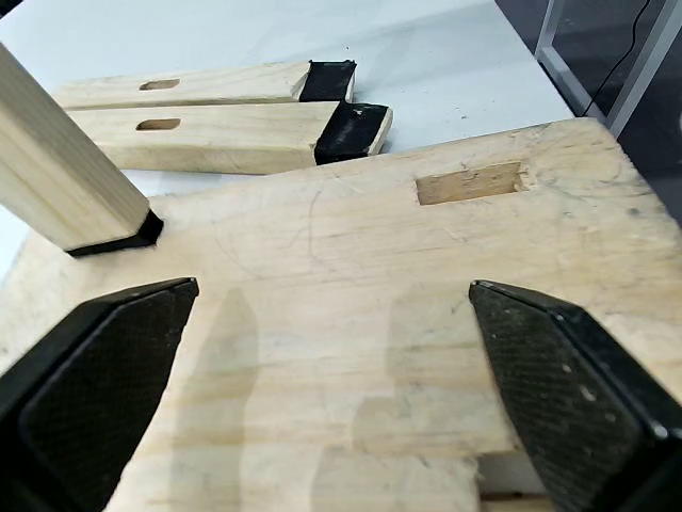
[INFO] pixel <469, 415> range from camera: 8 cm.
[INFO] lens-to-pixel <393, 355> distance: 9 cm.
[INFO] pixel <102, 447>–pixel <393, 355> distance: 7 cm.
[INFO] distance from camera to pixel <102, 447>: 6 cm.
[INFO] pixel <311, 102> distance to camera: 18 cm.
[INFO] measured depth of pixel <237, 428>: 9 cm.
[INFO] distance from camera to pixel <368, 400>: 9 cm.
